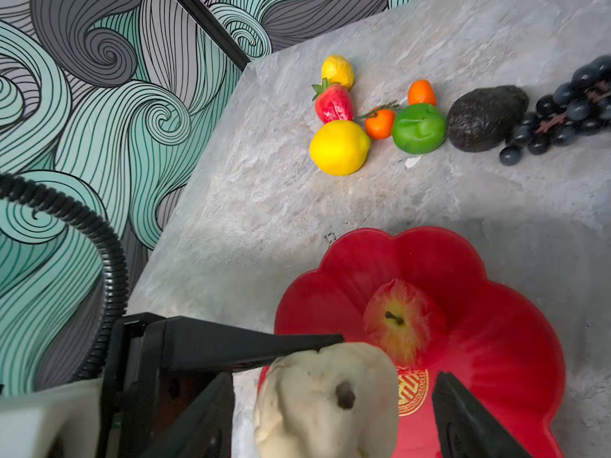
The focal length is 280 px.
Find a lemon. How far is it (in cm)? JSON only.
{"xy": [341, 143], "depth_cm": 36.2}
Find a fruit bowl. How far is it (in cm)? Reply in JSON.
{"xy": [492, 340], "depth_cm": 22.2}
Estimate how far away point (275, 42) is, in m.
0.713
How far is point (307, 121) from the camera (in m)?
0.512
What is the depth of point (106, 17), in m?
0.573
